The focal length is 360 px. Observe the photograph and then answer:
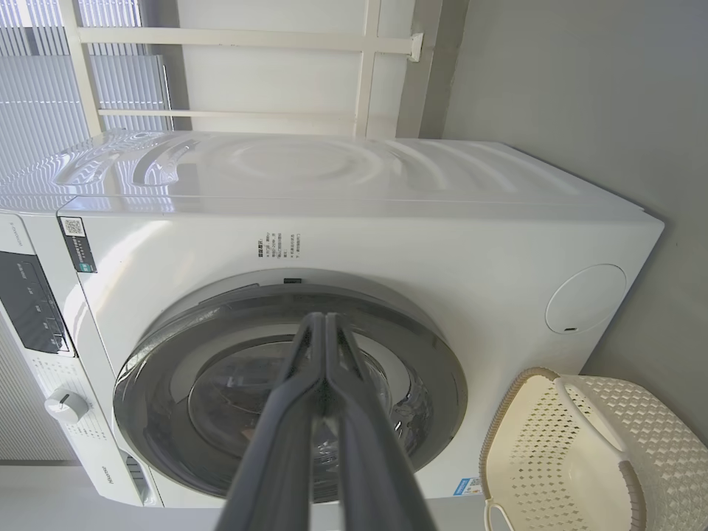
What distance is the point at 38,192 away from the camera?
1.211 ft

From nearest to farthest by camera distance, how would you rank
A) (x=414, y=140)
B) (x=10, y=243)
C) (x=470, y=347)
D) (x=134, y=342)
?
(x=10, y=243), (x=134, y=342), (x=470, y=347), (x=414, y=140)

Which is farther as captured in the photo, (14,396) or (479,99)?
(14,396)

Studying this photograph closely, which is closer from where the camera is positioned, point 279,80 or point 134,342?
point 134,342

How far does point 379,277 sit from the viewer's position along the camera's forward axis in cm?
40.8

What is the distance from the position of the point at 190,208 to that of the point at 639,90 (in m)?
0.56

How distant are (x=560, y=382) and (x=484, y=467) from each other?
0.797 ft

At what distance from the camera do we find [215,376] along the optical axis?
441 mm

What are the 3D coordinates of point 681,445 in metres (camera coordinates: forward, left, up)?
(0.373, -0.324, -0.179)

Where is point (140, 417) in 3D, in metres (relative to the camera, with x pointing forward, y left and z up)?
(0.418, 0.264, -0.189)

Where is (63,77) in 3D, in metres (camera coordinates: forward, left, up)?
(0.943, 0.849, 0.558)

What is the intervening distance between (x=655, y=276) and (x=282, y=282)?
44.6cm

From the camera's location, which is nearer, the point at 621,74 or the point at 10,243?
the point at 10,243

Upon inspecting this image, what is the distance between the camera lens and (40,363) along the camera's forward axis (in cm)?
41.6

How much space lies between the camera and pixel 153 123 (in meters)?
1.02

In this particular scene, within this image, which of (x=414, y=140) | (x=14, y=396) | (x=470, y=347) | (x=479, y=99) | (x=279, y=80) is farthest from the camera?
(x=14, y=396)

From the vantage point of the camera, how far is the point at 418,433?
0.52 m

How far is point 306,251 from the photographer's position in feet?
1.25

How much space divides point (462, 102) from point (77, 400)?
3.149ft

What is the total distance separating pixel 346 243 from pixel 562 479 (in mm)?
530

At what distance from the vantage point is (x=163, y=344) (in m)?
0.36

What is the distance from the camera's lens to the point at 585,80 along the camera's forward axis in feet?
1.82

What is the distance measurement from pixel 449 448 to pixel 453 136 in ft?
2.32
